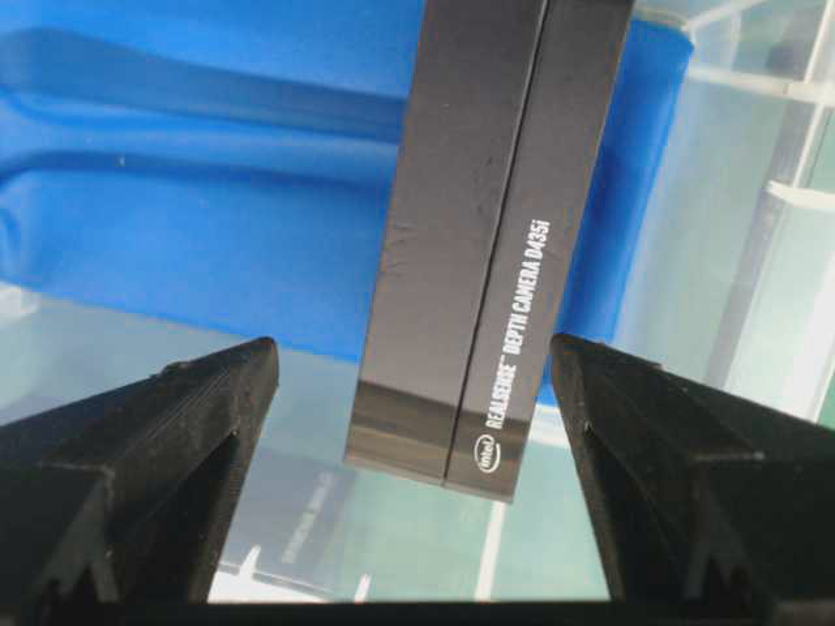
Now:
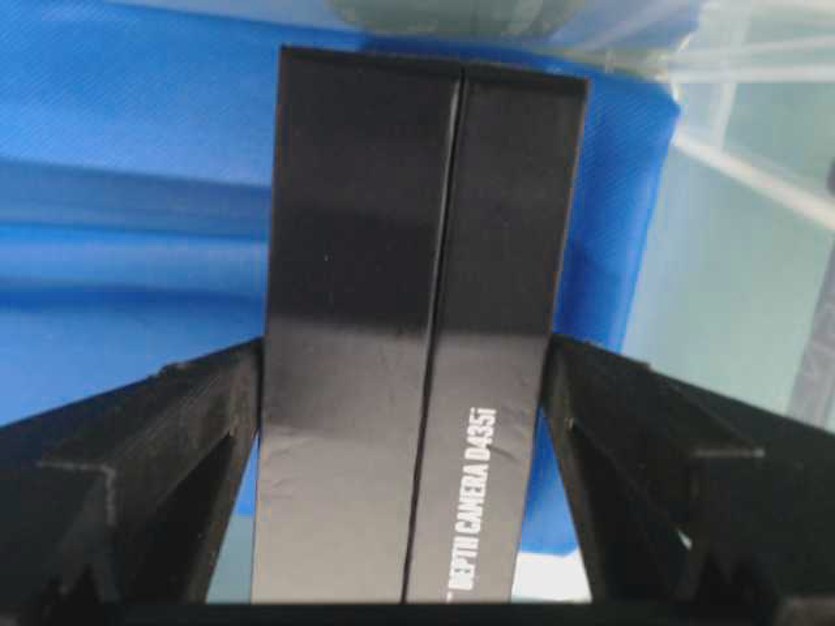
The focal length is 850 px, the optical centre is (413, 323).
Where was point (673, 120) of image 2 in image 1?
[688, 55]
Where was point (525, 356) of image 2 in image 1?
[562, 172]
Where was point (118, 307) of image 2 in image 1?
[266, 186]
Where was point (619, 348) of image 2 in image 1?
[639, 230]
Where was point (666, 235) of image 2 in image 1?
[678, 141]
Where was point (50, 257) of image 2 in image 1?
[220, 146]
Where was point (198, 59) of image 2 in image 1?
out of view
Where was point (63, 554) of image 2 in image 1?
on the gripper
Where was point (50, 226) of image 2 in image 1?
[222, 122]
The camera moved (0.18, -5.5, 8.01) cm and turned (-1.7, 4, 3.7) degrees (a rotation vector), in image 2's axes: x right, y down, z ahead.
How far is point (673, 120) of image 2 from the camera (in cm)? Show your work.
Same point in image 1: (688, 55)
Lens distortion: small
Without the rotation = (688, 55) rotated by (1.7, -4, -3.7) degrees = (608, 17)
Disparity in y = 17 − 120 = -103 px
Pixels from centre = 17 − 323 = -306 px
Depth = (focal length × move down − pixels from centre × move ahead) / disparity = (850 × (-5.5) − (-306) × 8.01) / (-103) = (-4675 − (-2451.06)) / (-103) = -2223.94 / (-103) = 21.6 cm
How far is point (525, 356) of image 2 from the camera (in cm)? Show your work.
Same point in image 1: (562, 172)
Lens distortion: small
Without the rotation = (562, 172) rotated by (1.7, -4, -3.7) degrees = (491, 140)
Disparity in y = 140 − 356 = -216 px
Pixels from centre = 140 − 323 = -183 px
Depth = (focal length × move down − pixels from centre × move ahead) / disparity = (850 × (-5.5) − (-183) × 8.01) / (-216) = (-4675 − (-1465.83)) / (-216) = -3209.17 / (-216) = 14.9 cm
